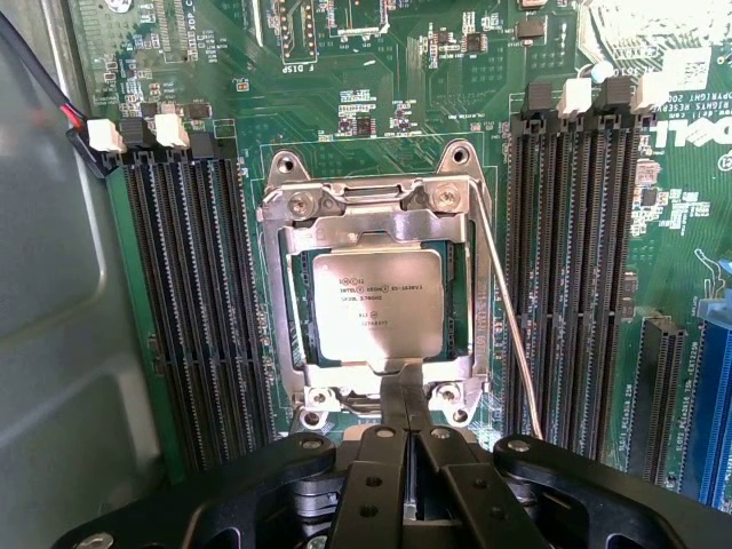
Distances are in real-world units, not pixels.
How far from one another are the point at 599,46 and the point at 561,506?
0.412 feet

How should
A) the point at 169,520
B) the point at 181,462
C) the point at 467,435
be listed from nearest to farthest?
the point at 169,520 → the point at 467,435 → the point at 181,462

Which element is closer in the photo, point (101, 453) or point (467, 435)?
point (467, 435)

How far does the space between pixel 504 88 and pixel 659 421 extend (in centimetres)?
12.7

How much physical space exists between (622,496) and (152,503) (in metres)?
0.086

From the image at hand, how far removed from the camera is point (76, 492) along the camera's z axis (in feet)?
0.454

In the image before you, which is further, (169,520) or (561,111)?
(561,111)

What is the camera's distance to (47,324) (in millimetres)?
129

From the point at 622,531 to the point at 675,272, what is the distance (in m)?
0.100

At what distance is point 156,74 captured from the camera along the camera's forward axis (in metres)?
0.141

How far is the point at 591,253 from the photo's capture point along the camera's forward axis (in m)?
0.146

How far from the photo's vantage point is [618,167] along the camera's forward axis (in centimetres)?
13.7

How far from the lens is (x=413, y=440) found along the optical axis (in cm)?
11.5

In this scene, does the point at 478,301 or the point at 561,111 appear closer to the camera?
the point at 561,111

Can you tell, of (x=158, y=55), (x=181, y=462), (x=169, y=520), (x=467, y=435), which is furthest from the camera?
(x=181, y=462)

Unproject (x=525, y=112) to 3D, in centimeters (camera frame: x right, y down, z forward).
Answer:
(4.4, -4.6, 12.3)

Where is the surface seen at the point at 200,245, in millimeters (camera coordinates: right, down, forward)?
(-56, -12, 153)

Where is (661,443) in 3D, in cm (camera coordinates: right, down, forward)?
(10.7, 5.9, 16.1)

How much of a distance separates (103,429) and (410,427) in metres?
0.107

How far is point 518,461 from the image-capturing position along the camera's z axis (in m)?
0.099

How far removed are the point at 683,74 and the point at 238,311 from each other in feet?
0.524

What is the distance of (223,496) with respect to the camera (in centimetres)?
8.4

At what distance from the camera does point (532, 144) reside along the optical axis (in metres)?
0.137
